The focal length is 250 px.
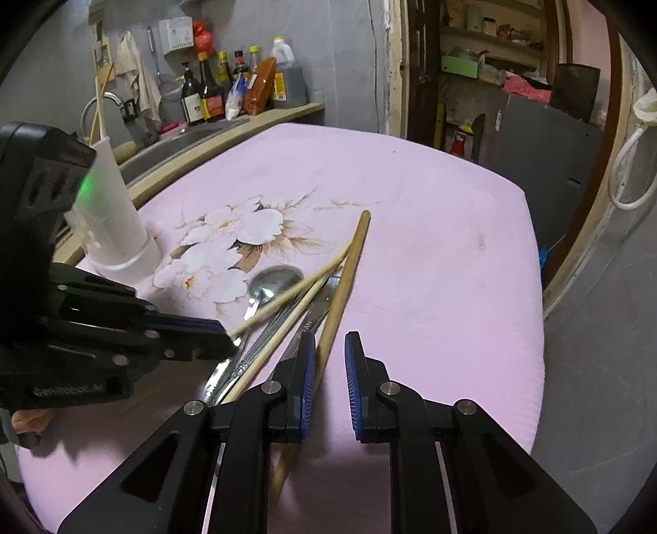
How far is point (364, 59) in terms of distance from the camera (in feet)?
1.685

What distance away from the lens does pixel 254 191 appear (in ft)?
0.887

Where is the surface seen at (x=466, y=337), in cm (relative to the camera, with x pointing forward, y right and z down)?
(13.3, 8.5, 3.8)

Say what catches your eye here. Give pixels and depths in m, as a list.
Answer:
- thick chopstick (349, 267): 0.175 m
- white holder (111, 222): 0.151 m

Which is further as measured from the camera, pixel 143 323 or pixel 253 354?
pixel 253 354

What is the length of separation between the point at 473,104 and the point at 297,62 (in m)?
1.468

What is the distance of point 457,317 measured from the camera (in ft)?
0.468

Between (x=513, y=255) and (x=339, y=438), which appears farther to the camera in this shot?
(x=513, y=255)

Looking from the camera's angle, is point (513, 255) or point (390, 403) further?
point (513, 255)

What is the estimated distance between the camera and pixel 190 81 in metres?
0.601

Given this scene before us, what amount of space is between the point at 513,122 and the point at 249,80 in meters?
0.965

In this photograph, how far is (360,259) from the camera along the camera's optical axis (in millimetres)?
185

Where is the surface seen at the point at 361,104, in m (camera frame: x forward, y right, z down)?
(0.627, 0.107, -0.506)

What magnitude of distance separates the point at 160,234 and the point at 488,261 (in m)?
0.325

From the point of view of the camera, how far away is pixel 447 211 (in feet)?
0.724

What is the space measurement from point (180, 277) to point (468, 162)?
1.278ft

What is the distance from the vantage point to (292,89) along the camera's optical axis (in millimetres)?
603

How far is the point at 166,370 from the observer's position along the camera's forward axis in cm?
13.1
